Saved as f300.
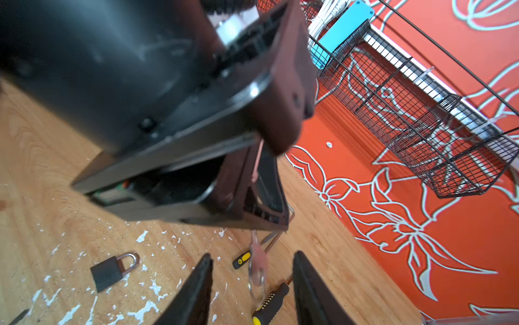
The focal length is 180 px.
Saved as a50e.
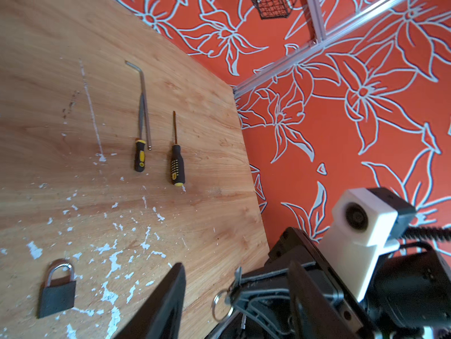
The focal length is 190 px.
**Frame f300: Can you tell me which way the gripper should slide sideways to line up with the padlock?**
left

